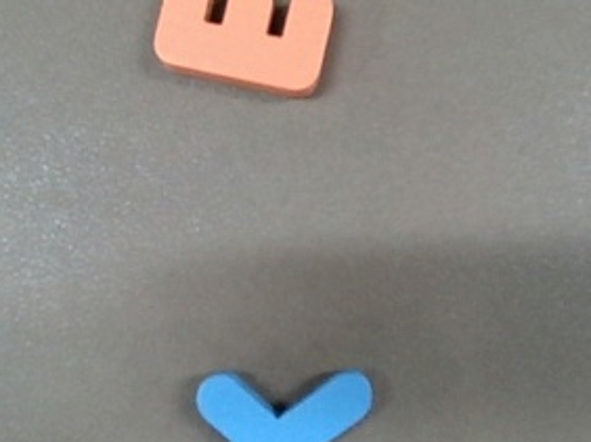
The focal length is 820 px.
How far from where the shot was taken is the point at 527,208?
0.16 m

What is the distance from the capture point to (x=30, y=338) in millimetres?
156

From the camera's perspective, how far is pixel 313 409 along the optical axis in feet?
0.49

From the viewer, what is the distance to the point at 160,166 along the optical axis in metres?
0.16

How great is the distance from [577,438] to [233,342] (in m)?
0.07

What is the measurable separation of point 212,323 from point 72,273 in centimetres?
2.9

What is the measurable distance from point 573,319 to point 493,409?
0.076 feet

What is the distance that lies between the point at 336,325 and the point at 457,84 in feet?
0.17

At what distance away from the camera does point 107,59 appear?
6.24 inches

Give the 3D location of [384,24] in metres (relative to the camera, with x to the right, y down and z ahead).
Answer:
(0.018, -0.039, 0.160)

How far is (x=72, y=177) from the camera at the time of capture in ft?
0.52

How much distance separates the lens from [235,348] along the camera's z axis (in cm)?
15.6

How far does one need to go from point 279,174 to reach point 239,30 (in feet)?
0.09

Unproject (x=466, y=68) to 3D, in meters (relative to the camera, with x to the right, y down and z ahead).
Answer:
(0.034, -0.030, 0.160)

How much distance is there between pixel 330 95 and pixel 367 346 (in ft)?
0.16

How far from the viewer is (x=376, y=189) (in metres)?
0.16

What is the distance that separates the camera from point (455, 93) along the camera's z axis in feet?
0.52

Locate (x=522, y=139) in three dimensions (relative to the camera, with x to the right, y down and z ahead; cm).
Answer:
(4.5, -1.6, 15.9)
